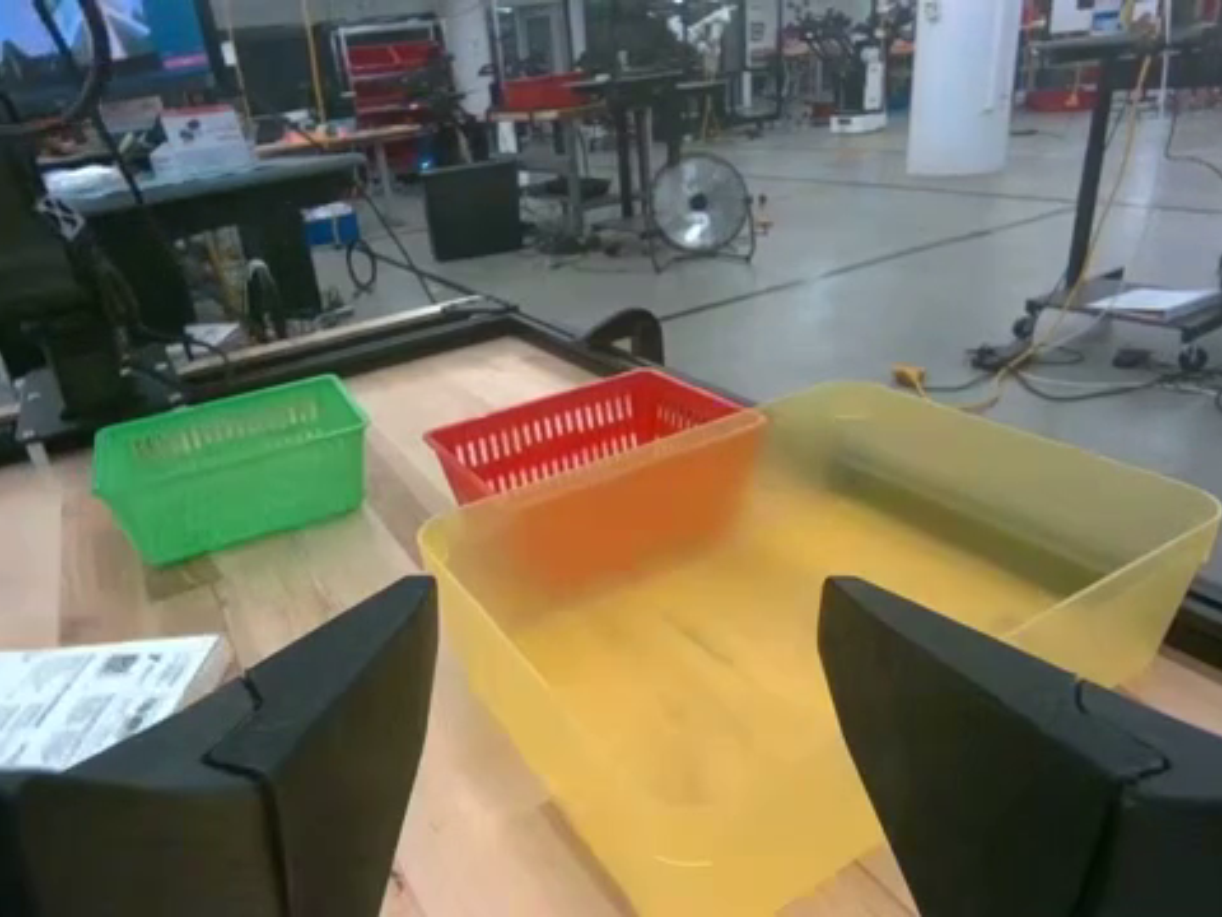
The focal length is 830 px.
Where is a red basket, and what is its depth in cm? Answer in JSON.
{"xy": [535, 441], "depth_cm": 48.4}
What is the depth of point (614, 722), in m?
0.32
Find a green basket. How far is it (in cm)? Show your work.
Pixel: (220, 472)
Edges: (108, 503), (362, 439)
Span in pixels = √((362 − 108)² + (503 − 439)²) = 262 px
Physical span ≈ 14.0 cm
Distance from the camera = focal length × physical span / span in pixels = 830 × 14.0 / 262 = 44.4 cm
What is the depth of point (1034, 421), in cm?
243.9
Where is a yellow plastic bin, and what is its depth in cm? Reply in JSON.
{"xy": [642, 671], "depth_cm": 34.7}
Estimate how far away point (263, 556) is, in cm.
46.8
